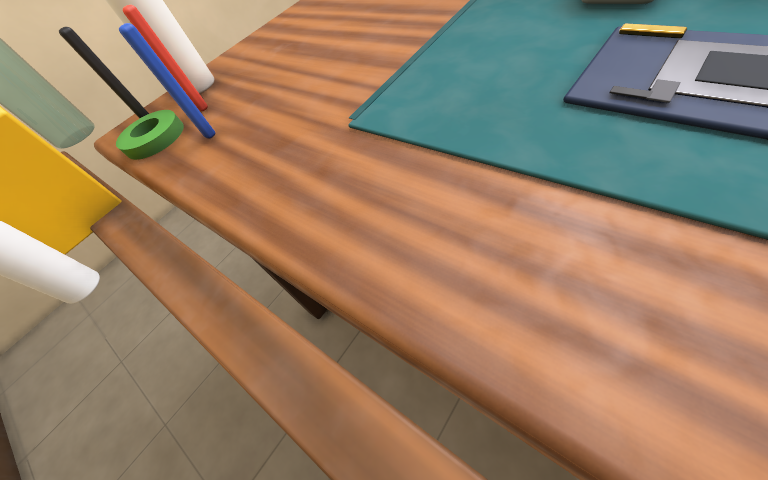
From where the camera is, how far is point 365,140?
0.358 metres

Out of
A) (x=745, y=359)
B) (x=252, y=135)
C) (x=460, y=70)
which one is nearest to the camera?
(x=745, y=359)

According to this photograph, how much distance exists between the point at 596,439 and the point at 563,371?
34 millimetres

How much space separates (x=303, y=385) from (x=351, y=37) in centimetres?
53.3

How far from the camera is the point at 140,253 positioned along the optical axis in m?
0.322

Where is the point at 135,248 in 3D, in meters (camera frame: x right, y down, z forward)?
(-0.253, 0.009, 0.329)

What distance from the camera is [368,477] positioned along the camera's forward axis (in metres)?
0.172

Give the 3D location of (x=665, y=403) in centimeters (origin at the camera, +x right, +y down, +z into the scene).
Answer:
(14.7, 8.5, 16.8)

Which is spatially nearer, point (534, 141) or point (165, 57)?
point (534, 141)

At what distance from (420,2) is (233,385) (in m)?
1.117

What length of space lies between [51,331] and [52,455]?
544 millimetres

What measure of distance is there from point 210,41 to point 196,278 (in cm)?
166.6

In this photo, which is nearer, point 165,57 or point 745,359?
point 745,359

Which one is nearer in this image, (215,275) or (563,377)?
(563,377)

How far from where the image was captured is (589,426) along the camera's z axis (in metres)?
0.170

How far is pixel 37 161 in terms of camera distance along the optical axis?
317 mm

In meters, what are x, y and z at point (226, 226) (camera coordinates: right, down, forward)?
(-0.161, -0.014, 0.330)

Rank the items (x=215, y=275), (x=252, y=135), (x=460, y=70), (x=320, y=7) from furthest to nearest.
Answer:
1. (x=320, y=7)
2. (x=252, y=135)
3. (x=460, y=70)
4. (x=215, y=275)

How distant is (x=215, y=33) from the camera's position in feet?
4.910

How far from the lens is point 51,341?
1.299 metres

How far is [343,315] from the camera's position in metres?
0.253

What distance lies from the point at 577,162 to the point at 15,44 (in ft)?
5.516

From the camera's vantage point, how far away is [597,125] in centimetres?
28.4
